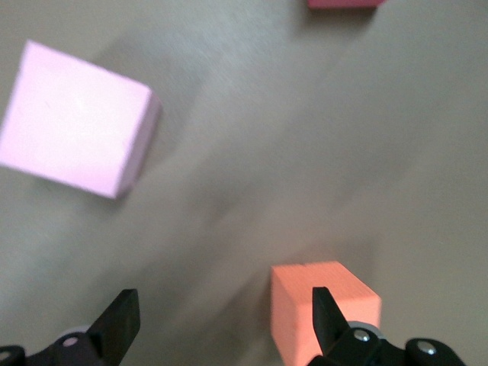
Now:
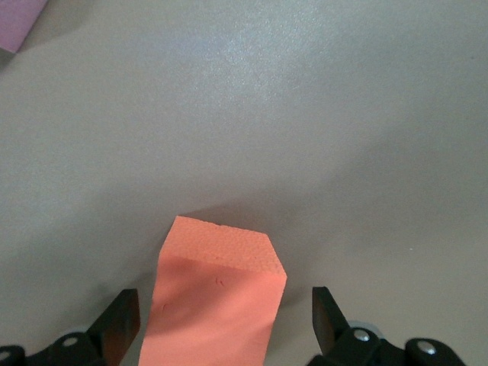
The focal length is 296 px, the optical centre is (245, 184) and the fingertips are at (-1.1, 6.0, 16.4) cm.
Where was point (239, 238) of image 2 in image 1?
[325, 272]
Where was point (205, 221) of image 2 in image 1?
[292, 264]
